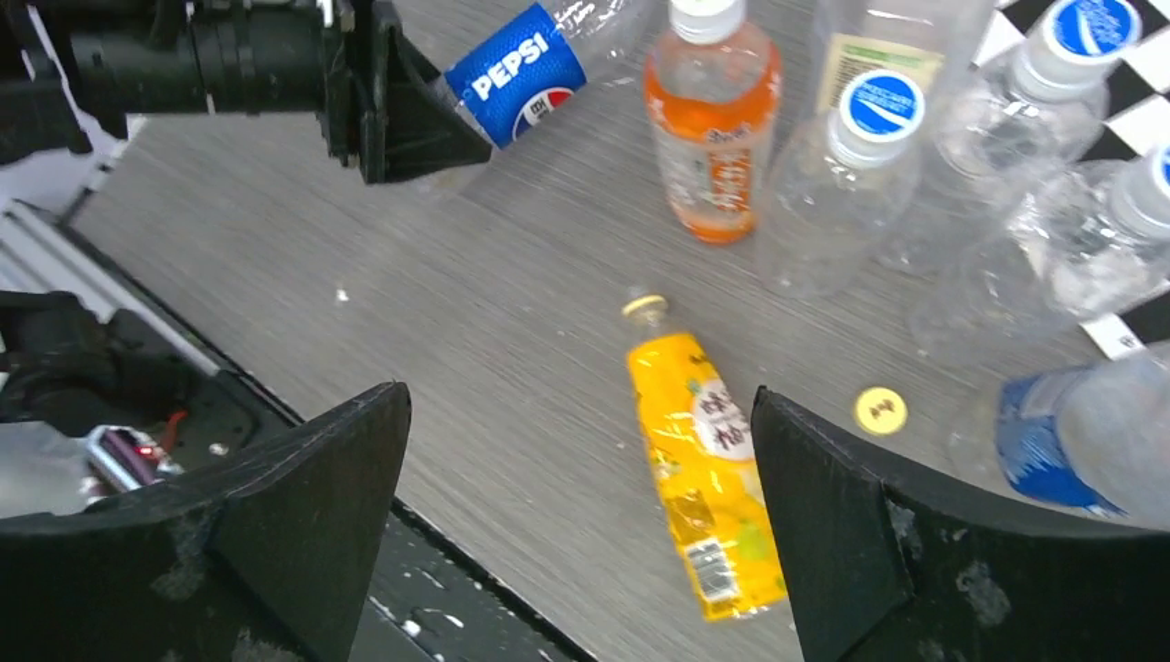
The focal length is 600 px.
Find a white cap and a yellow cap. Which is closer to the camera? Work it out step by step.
White cap: at (875, 120), depth ≈ 22.1 cm
Yellow cap: at (879, 407), depth ≈ 38.2 cm
Compare the depths: 22.1 < 38.2
Answer: white cap
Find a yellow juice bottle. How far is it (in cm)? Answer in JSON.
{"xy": [696, 430], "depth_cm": 36.3}
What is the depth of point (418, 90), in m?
0.327
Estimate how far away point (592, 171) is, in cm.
47.7
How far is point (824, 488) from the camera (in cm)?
10.3
